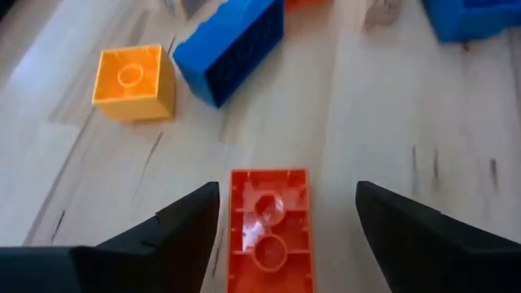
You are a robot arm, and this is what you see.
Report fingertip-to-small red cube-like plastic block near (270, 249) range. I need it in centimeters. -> 2.4
